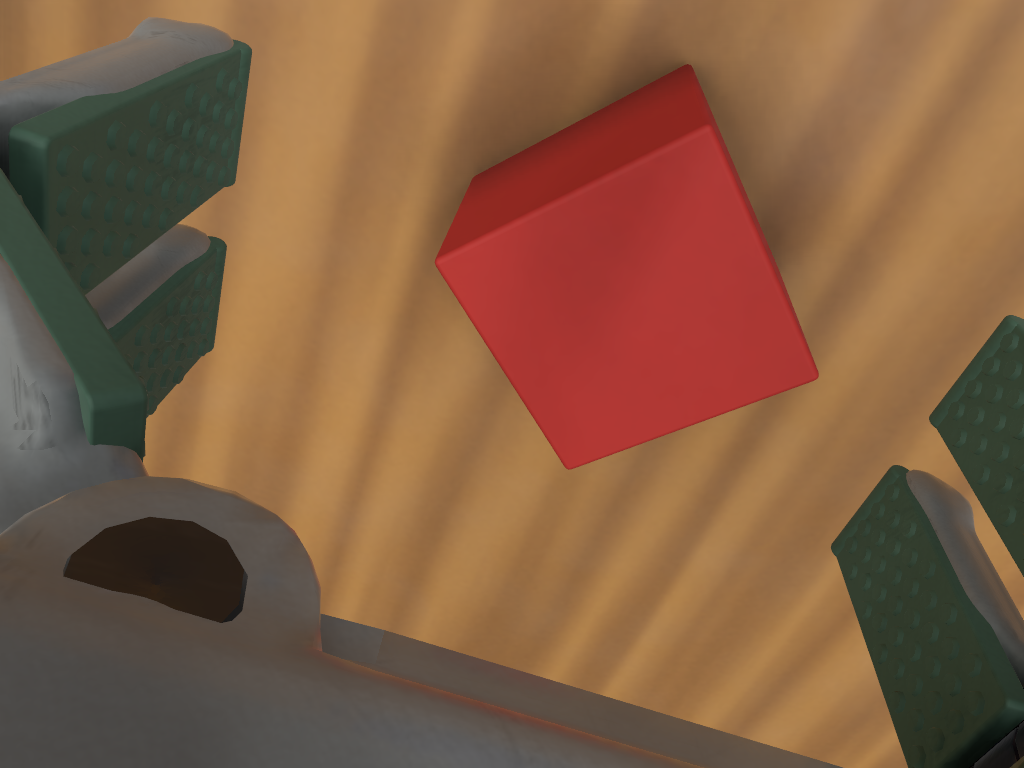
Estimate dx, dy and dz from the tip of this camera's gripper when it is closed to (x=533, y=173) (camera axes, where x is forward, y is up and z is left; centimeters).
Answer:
(14.3, 6.1, 0.4)

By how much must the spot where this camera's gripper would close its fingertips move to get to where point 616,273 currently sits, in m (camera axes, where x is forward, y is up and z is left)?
(0.116, 0.024, -0.020)

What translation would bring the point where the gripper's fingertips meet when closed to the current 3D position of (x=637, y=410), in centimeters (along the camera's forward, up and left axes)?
(14.2, -1.7, -3.0)

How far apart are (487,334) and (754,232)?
8.6 cm

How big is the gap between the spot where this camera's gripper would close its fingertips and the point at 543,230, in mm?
117

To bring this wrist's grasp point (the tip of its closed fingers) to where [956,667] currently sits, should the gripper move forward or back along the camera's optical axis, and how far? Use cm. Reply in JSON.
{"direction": "back", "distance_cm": 2.1}

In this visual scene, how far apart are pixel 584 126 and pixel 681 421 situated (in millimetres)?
109

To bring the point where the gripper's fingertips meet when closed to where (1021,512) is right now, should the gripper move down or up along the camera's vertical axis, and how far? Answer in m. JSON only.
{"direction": "down", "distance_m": 0.025}

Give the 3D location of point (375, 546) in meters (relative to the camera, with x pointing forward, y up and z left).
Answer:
(0.430, -0.085, 0.072)

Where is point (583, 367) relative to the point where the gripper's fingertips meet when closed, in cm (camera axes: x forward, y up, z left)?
(13.5, -0.3, -1.2)

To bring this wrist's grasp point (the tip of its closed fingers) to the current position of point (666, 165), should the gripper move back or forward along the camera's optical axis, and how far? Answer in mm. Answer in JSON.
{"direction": "forward", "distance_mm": 97}

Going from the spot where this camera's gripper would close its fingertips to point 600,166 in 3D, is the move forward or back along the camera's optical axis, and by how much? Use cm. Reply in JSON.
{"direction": "forward", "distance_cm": 11.0}

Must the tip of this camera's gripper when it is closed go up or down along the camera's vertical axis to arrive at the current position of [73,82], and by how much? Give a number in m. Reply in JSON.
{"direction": "up", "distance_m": 0.021}

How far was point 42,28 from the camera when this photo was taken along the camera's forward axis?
304 millimetres

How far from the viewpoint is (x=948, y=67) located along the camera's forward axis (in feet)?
0.909

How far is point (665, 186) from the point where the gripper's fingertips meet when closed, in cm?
11.5

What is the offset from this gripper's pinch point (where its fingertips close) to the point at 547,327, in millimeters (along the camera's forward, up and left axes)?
(129, 9, 0)

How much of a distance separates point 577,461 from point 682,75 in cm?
13.5

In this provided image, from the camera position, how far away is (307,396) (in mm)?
382

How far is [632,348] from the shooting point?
258 millimetres
